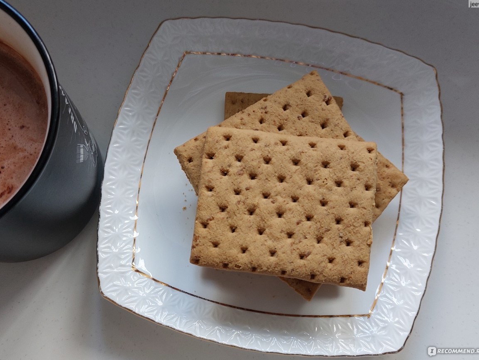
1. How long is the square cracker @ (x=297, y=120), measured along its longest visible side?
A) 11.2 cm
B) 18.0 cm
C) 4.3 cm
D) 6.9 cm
A
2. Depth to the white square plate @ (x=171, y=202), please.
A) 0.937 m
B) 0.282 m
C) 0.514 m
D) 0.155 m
B
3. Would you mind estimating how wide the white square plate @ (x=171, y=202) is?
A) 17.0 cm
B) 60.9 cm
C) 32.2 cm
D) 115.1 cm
A
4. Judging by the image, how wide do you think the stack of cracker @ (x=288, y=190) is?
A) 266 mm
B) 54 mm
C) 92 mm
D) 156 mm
C
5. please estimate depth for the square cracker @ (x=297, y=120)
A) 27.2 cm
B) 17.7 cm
A
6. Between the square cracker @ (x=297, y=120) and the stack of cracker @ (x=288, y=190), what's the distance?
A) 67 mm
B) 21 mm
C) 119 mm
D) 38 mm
D
